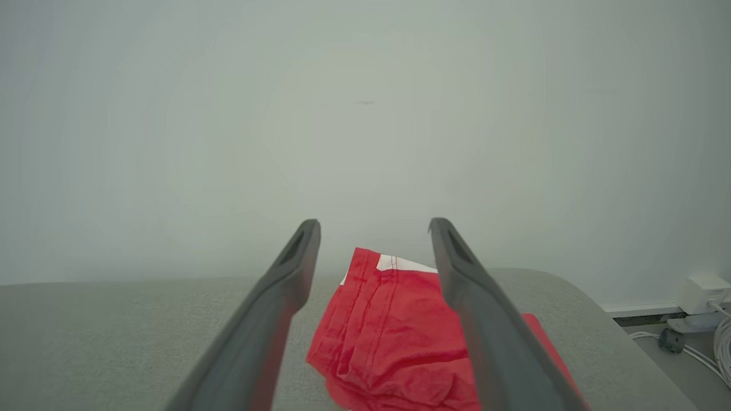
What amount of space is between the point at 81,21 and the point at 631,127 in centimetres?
71.9

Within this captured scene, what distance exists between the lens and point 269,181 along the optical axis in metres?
0.433

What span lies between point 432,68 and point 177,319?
429 millimetres

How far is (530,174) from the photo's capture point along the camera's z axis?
0.401m

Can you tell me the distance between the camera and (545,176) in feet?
1.308

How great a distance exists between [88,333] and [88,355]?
0.120 ft

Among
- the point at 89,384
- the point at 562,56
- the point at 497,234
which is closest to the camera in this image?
the point at 89,384

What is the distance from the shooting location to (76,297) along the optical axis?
0.329m

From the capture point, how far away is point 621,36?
31.1cm

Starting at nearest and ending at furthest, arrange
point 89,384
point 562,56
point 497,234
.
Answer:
1. point 89,384
2. point 562,56
3. point 497,234

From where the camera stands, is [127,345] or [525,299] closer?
[127,345]

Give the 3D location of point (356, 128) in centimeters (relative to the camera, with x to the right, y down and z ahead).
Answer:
(-1.4, -10.7, 40.1)

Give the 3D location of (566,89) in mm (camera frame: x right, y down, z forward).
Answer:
(252, -143, 347)

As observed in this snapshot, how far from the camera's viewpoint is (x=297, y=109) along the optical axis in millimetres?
386

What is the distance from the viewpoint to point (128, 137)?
39.0cm

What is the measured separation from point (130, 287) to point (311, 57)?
372mm

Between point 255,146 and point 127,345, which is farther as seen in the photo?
point 255,146

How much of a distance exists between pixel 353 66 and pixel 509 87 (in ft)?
0.670

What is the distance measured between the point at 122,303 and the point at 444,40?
1.649 feet

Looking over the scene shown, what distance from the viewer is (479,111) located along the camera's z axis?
37.9cm

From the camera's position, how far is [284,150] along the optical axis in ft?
1.344

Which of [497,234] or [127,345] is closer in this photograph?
[127,345]

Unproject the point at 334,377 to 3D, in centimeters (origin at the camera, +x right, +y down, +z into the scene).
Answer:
(-2.2, 12.1, 19.4)
